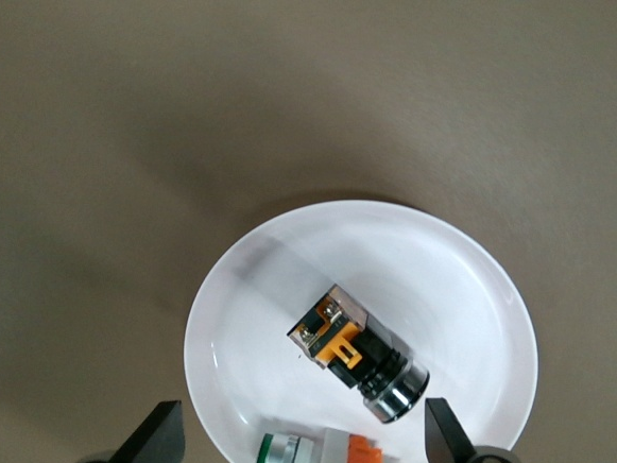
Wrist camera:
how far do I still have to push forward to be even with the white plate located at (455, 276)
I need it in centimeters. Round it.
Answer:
5 cm
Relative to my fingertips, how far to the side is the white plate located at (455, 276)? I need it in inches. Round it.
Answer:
Right: 3 in
